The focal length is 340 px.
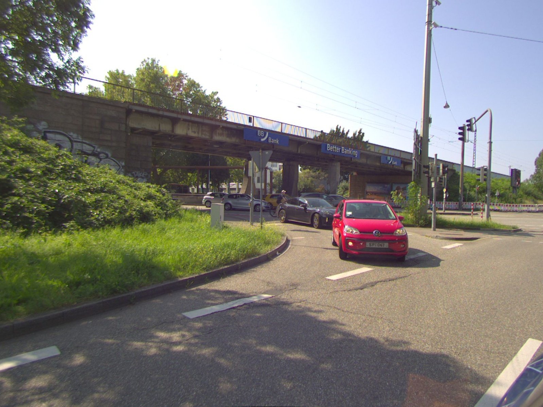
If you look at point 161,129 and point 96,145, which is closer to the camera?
point 96,145

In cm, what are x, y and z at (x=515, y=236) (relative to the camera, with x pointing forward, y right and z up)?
(1331, 953, -124)

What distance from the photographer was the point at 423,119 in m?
18.0

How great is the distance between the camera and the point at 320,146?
33.8 metres

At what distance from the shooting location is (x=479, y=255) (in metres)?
8.93

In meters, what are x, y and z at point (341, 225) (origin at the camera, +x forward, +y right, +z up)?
(8.64, 1.80, -0.53)

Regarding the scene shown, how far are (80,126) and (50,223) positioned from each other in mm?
11810

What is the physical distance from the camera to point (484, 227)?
1700 centimetres

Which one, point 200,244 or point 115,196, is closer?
point 200,244

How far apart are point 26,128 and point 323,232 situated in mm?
14044

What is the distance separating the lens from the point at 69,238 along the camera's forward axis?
7.38 meters

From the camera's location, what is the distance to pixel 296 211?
17630mm

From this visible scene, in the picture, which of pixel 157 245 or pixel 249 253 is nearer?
pixel 157 245

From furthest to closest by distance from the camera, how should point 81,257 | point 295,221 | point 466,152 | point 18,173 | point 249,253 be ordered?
point 466,152 → point 295,221 → point 18,173 → point 249,253 → point 81,257

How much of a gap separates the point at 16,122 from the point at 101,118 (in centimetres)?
402

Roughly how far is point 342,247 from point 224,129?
20.0 m

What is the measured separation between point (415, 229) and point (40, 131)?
1939cm

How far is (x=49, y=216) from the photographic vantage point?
9.06m

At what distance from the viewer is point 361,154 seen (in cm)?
3932

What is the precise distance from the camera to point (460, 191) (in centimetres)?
5133

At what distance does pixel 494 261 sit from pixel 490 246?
2889 mm

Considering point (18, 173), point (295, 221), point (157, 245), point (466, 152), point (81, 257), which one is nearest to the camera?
point (81, 257)

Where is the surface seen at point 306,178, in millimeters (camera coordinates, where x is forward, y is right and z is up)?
(55415, 5692, 3869)
